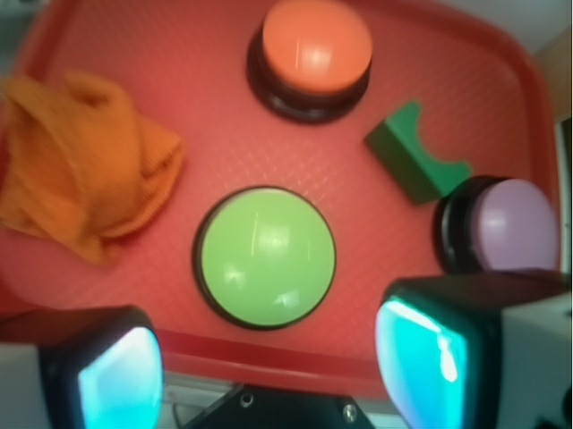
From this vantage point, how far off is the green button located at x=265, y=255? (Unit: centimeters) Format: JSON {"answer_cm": 15.0}
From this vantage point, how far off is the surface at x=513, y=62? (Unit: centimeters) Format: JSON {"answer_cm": 23.8}
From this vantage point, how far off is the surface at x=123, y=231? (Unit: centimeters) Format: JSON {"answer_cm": 15.2}
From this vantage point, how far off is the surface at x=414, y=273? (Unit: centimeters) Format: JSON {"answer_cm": 19.5}
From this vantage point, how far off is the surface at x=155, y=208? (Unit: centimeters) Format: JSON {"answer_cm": 16.5}
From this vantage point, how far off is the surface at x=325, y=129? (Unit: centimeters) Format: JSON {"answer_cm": 20.2}
